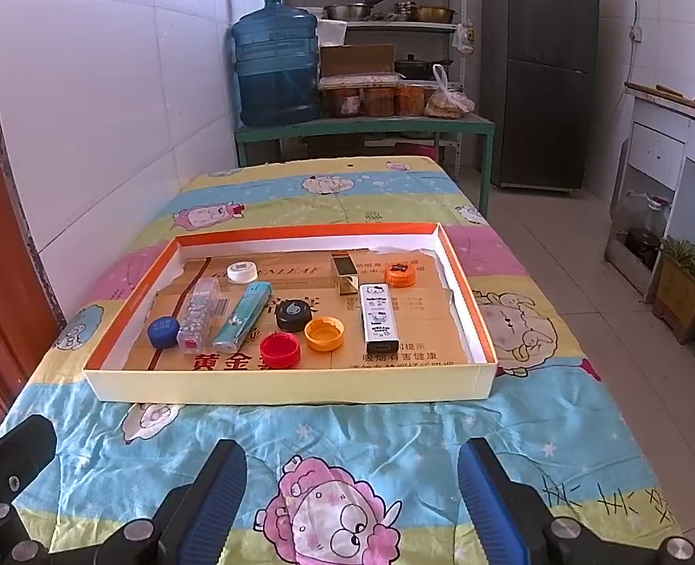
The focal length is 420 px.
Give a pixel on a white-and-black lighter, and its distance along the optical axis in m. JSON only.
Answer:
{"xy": [378, 317], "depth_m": 0.330}

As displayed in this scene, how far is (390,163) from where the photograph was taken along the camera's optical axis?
31.03 inches

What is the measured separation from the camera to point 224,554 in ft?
0.585

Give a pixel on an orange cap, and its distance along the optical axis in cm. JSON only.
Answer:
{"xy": [324, 334], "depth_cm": 32.9}

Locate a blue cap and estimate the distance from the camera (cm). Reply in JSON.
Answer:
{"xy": [163, 330], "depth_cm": 32.6}

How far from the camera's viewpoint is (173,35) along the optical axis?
0.698 metres

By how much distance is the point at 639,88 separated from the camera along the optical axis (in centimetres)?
108.1

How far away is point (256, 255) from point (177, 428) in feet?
0.801

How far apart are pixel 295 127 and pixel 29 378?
105.6 cm

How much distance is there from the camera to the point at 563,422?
0.799 feet

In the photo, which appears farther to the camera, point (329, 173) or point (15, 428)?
point (329, 173)

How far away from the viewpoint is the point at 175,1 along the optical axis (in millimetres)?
680

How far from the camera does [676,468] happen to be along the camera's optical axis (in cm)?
67.5

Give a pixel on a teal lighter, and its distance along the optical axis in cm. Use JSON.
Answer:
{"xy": [241, 313], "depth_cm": 34.1}

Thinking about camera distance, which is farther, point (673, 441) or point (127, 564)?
point (673, 441)

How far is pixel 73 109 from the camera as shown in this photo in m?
0.408

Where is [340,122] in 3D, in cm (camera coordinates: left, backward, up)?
(2.4, -121.1, 49.1)

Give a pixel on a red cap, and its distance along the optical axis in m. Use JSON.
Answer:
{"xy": [280, 351], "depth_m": 0.318}

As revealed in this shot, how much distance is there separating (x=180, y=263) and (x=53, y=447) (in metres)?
0.351

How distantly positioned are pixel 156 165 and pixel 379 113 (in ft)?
2.665

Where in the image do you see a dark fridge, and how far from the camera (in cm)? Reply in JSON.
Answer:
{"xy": [540, 68], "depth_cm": 184.7}

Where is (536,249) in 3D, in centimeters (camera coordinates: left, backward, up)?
(-77.5, -159.6, 15.1)

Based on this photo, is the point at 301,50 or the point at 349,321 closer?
the point at 349,321
